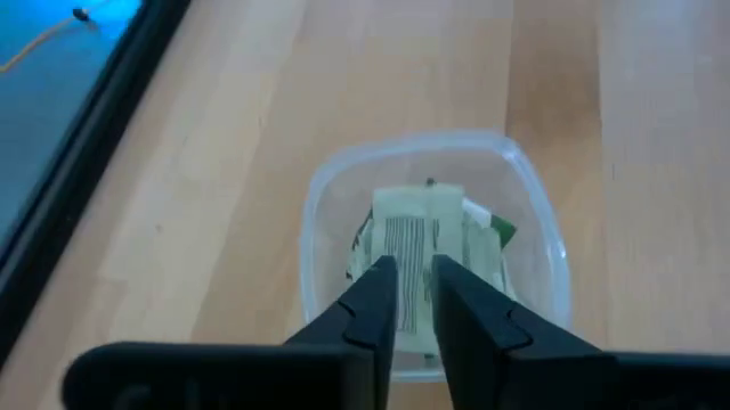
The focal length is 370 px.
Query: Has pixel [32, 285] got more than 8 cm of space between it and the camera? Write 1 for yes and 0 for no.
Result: 1
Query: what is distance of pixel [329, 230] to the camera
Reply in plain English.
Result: Pixel [329, 230] sits about 19.1 cm away.
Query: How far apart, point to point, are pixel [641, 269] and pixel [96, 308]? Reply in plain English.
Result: Around 26.4 cm, point to point.
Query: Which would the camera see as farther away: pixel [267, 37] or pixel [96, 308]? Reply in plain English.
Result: Pixel [267, 37] is further.
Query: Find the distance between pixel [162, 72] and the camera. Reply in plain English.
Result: Maybe 24.3 cm.
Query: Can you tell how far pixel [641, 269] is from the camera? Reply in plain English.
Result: I'd say 17.0 cm.
